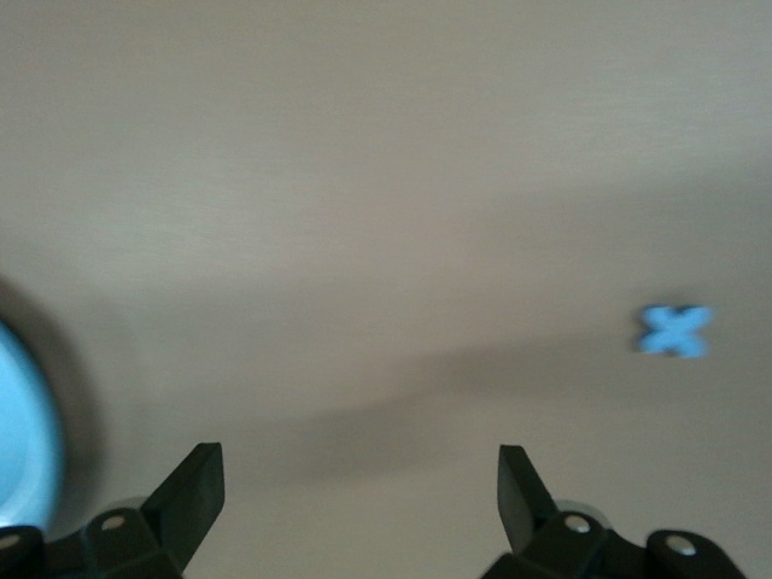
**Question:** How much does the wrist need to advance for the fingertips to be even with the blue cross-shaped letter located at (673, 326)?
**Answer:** 5.2 cm

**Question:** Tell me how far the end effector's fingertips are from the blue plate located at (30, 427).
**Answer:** 18.9 cm

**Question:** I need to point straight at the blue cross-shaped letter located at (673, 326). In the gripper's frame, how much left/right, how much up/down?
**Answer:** Right by 14.0 cm, up by 4.3 cm

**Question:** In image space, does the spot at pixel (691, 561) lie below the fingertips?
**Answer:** Yes

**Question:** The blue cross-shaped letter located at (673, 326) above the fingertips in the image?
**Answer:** Yes

